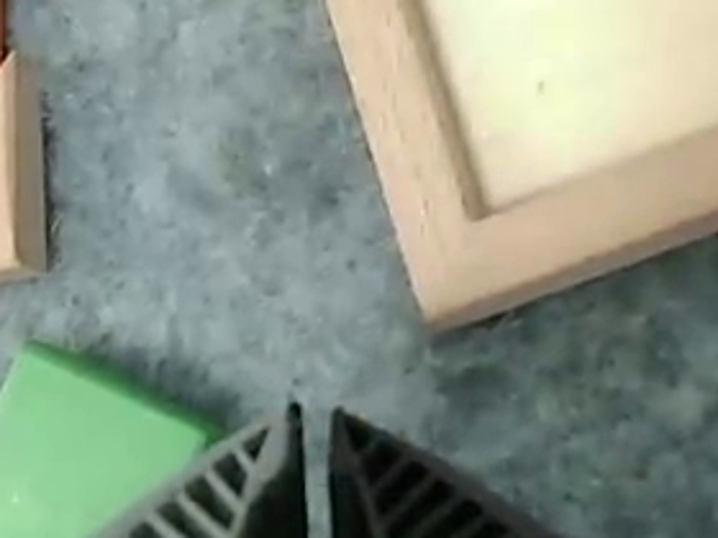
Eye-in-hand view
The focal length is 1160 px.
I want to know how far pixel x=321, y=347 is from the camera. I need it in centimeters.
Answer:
15.0 cm.
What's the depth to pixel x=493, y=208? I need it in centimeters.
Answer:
14.5 cm.
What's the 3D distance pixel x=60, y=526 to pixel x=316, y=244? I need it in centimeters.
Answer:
5.1 cm.
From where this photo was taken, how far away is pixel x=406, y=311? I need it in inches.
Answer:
5.8 in.
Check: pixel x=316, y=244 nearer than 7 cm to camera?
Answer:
No.
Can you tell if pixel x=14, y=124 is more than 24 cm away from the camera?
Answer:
No.
